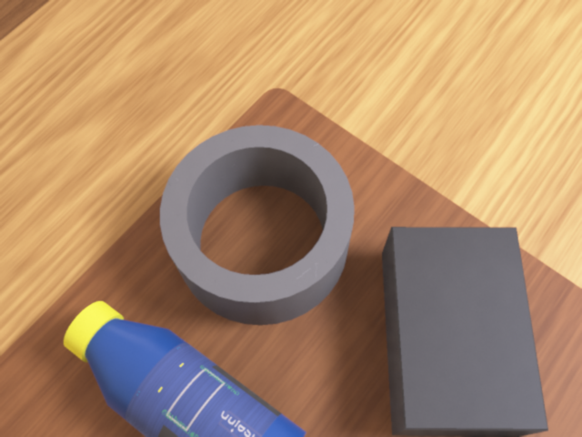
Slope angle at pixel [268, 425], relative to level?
39°
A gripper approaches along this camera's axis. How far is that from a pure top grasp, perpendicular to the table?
24°
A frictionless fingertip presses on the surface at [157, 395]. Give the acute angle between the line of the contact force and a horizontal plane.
78°
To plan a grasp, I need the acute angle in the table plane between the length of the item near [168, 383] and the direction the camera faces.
53°
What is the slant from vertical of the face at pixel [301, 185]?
0°
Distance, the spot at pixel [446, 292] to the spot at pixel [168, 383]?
146 millimetres
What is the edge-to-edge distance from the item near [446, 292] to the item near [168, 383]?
46 millimetres
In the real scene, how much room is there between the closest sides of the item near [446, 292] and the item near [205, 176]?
21 millimetres
